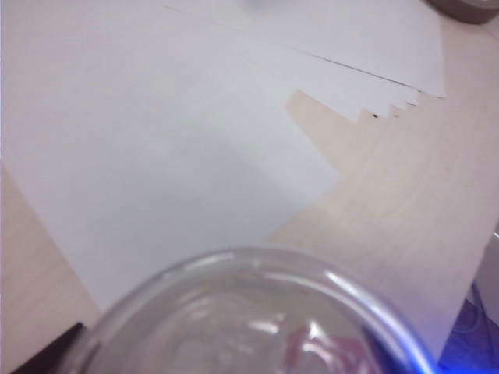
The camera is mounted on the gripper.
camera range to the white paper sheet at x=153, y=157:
0.27 metres.
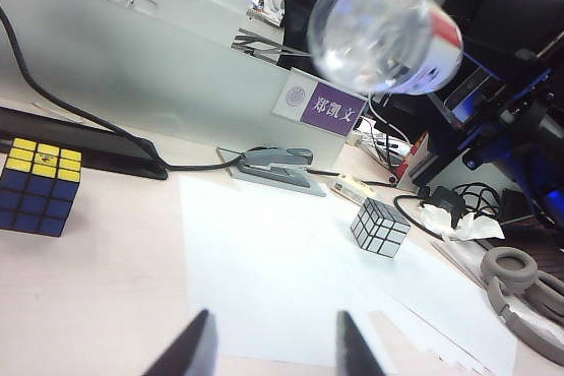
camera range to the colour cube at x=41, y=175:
0.38 metres.
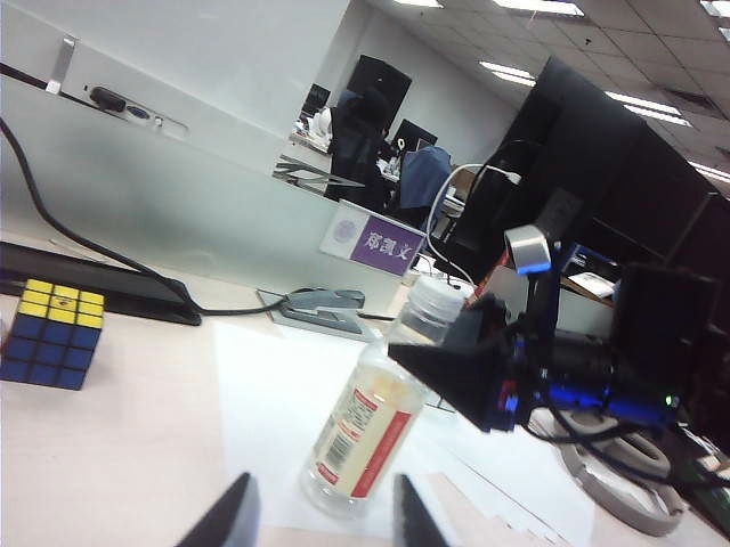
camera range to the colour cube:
0.38 metres.
